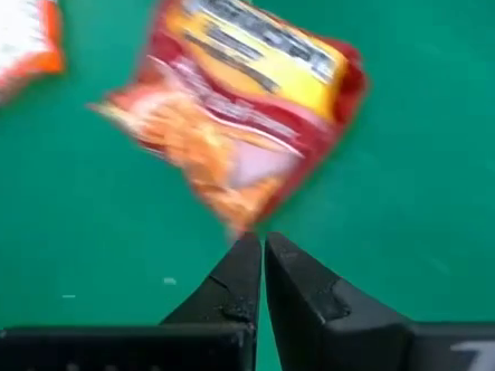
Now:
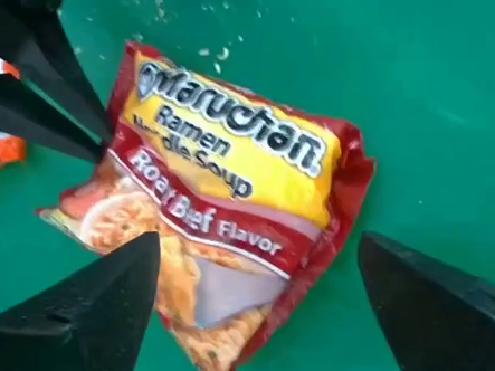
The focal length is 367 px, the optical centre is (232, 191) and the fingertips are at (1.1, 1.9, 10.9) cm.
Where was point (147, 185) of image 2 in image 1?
[191, 85]
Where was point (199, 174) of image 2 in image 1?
[237, 77]
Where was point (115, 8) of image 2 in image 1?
out of view
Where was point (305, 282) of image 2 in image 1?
[313, 162]
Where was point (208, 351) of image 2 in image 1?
[237, 204]
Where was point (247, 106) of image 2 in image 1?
[275, 26]
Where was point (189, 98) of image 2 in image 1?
[230, 17]
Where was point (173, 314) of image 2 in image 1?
[208, 181]
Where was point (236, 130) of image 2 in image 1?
[267, 43]
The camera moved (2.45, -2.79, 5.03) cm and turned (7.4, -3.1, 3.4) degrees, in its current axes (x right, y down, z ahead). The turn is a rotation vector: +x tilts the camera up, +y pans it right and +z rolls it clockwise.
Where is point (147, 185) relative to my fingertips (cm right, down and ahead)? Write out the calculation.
Match in image 1: (191, 85)
Lens distortion: small
Without the rotation = (191, 85) rotated by (-7.4, 3.1, -3.4) degrees = (207, 137)
Disparity in x = 207 - 147 = 60 px
Pixels from centre = 207 - 232 = -25 px
Depth = (focal length · move right - pixels from centre · move ahead) / disparity = (367 · 2.45 - (-25) · 5.03) / 60 = (899.15 - (-125.75)) / 60 = 1024.9 / 60 = 17.1 cm
Right of the camera = (x - centre x) · depth / focal length = (147 - 232) · 17.1 / 367 = -4.0 cm
Down from the camera = (y - centre y) · depth / focal length = (185 - 191) · 17.1 / 367 = -0.3 cm
From the fingertips = (right, down, depth) - fingertips = (-4.0, -0.3, 17.1) - (1.1, 1.9, 10.9) = (-5.1, -2.2, 6.2) cm
Is that point where the fingertips would close? no
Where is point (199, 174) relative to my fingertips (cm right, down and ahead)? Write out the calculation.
Match in image 1: (237, 77)
Lens distortion: small
Without the rotation = (237, 77) rotated by (-7.4, 3.1, -3.4) degrees = (251, 126)
Disparity in x = 251 - 199 = 52 px
Pixels from centre = 251 - 232 = 19 px
Depth = (focal length · move right - pixels from centre · move ahead) / disparity = (367 · 2.45 - 19 · 5.03) / 52 = (899.15 - 95.57) / 52 = 803.58 / 52 = 15.5 cm
Right of the camera = (x - centre x) · depth / focal length = (199 - 232) · 15.5 / 367 = -1.4 cm
Down from the camera = (y - centre y) · depth / focal length = (174 - 191) · 15.5 / 367 = -0.7 cm
From the fingertips = (right, down, depth) - fingertips = (-1.4, -0.7, 15.5) - (1.1, 1.9, 10.9) = (-2.5, -2.6, 4.6) cm
Is that point where the fingertips would close? no
